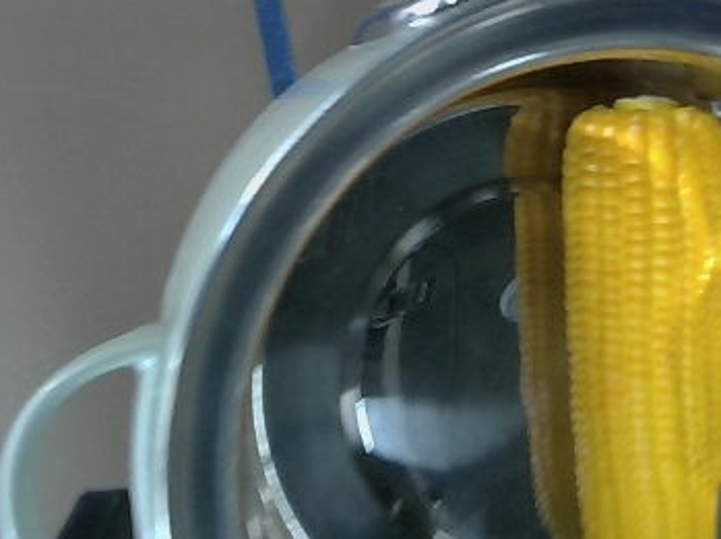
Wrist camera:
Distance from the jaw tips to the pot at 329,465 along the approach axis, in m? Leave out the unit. 0.14
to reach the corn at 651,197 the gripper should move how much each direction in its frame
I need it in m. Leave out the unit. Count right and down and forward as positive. [+0.07, -0.04, +0.11]
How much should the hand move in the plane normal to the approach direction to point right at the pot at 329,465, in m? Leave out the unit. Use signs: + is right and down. [-0.02, +0.05]
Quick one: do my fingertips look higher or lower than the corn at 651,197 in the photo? Lower
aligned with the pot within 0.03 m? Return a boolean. False
